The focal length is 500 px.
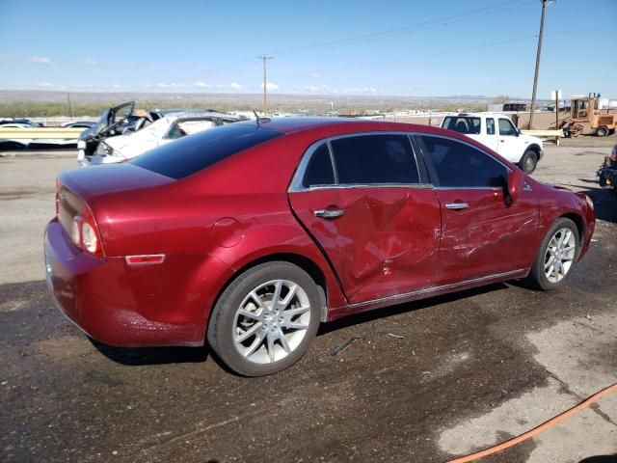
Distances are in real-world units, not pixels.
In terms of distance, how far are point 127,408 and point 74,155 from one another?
17.7 metres

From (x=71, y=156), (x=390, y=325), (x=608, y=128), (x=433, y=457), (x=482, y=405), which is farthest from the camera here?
(x=608, y=128)

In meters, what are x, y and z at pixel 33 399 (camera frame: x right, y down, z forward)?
(-1.60, 0.98, 2.93)

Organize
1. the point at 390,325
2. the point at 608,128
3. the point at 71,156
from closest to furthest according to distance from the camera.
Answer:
the point at 390,325 < the point at 71,156 < the point at 608,128

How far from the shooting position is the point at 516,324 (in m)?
4.21

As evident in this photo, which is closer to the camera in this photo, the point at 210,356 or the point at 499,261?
the point at 210,356

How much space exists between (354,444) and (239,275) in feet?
3.75

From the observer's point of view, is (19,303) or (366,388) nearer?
(366,388)

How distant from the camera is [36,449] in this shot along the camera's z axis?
2512 millimetres

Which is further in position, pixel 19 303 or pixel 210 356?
pixel 19 303

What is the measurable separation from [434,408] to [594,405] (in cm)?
100

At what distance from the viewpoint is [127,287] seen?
9.02ft

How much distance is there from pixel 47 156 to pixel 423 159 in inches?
684

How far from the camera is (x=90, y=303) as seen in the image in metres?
2.75

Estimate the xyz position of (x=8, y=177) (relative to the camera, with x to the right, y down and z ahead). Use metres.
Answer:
(-7.45, -1.35, 12.48)

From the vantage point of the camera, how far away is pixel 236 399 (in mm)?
3016

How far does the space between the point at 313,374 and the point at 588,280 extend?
3.70 meters

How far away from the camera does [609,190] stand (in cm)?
849

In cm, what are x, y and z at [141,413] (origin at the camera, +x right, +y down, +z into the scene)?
(-94, 103, 284)

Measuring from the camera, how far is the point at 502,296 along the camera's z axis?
486 centimetres

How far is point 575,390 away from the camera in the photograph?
3.24m

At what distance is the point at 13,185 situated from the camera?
438 inches

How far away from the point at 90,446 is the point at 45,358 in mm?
1127
